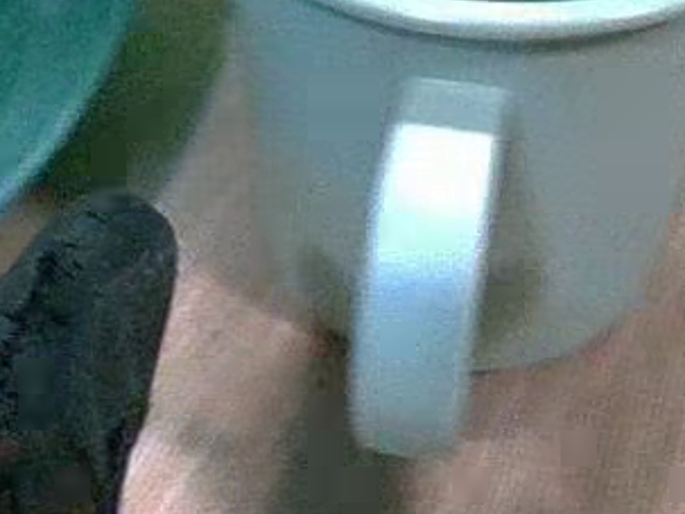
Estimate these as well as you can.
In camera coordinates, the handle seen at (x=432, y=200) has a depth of 4 inches.
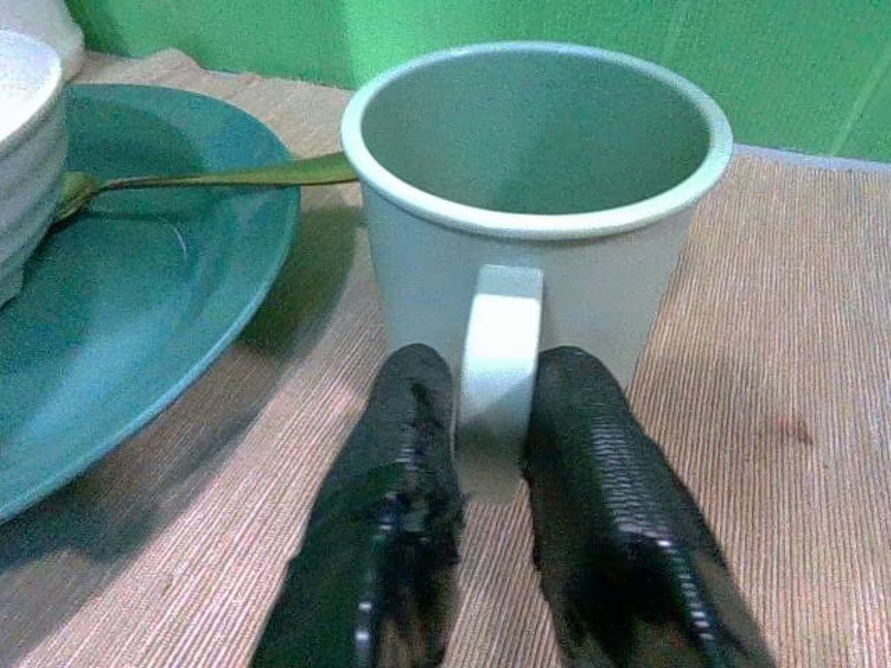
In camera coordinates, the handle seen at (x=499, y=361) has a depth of 3 inches.
